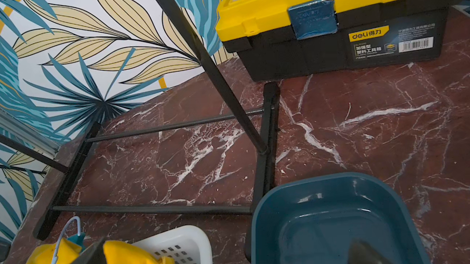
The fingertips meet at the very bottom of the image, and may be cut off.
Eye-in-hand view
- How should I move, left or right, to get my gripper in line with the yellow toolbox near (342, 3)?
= right
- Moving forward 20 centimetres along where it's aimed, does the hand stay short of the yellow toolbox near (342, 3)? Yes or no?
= Yes
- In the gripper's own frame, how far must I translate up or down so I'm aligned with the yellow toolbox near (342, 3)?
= Up: 6.4 centimetres
